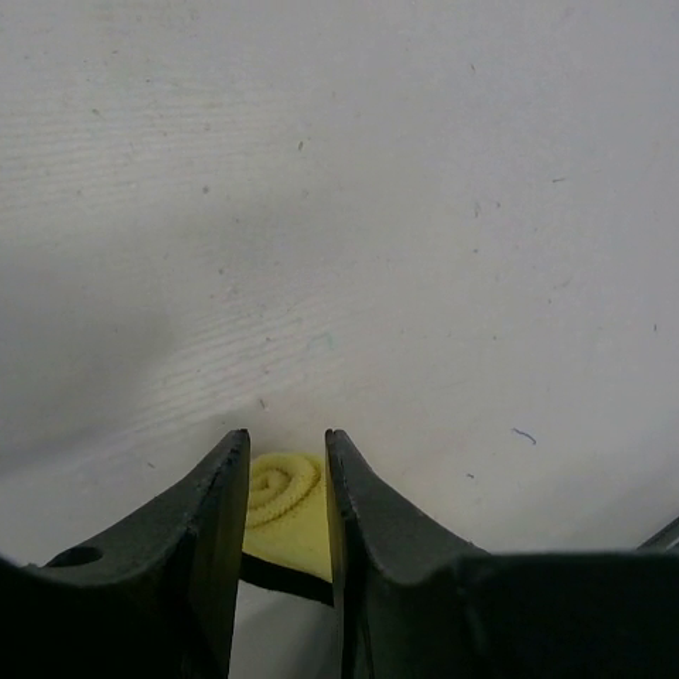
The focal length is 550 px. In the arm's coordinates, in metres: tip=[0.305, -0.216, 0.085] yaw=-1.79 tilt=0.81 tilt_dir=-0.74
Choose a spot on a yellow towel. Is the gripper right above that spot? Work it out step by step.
Yellow towel: pixel (286, 534)
Where the gripper would land: (205, 377)
Gap right in the image ≈ 0.025 m
Gap up in the image ≈ -0.060 m
Image right, in the arm's axes = (cos(yaw), sin(yaw)) = (cos(-1.79), sin(-1.79)) = (-0.217, -0.976)
Image up, in the arm's axes = (-sin(yaw), cos(yaw)) = (0.976, -0.217)
Move = gap right × image right + gap up × image up = 0.025 × (-0.217, -0.976) + (-0.060) × (0.976, -0.217) = (-0.064, -0.011) m
Goal = tip + move = (0.305, -0.216) + (-0.064, -0.011) = (0.241, -0.227) m
Distance to move = √((-0.064)² + (-0.011)²) = 0.065 m
Lined up (within 0.02 m)? 0.065 ≥ 0.02, so no
